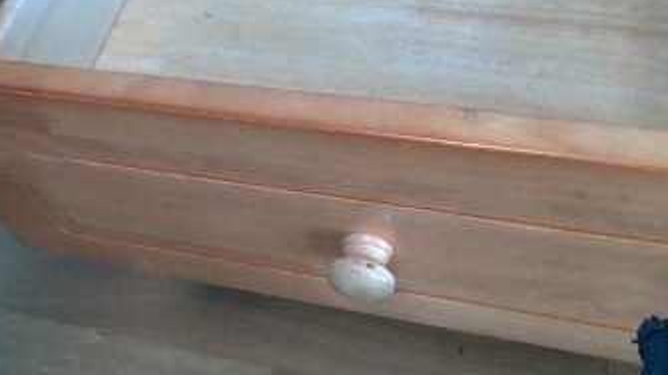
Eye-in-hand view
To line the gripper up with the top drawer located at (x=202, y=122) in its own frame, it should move 2 cm to the left and 5 cm down.
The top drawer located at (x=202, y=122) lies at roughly 25 cm from the camera.
